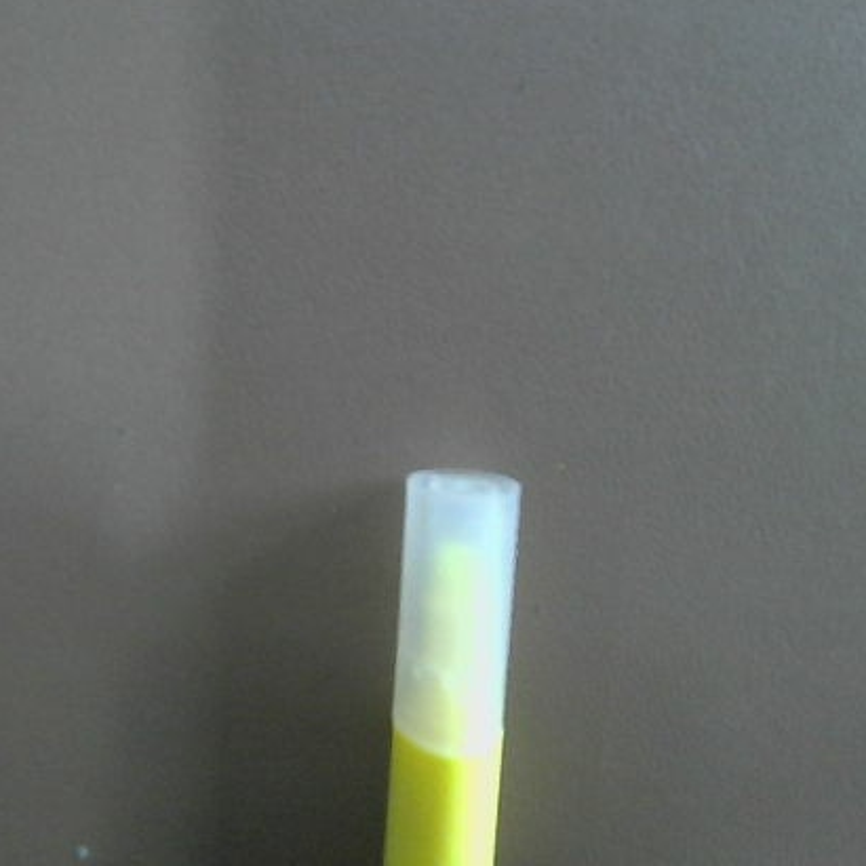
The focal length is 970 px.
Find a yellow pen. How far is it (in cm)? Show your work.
Position in the image: (456, 696)
Edges: (394, 667), (507, 674)
Span in pixels = sqrt((507 - 394)^2 + (674 - 667)^2) = 113 px
Actual span: about 1.6 cm
Distance from the camera = focal length * actual span / span in pixels = 970 * 1.6 / 113 = 13.7 cm
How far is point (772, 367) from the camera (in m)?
0.141
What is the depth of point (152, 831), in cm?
14.6
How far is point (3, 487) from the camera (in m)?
0.140
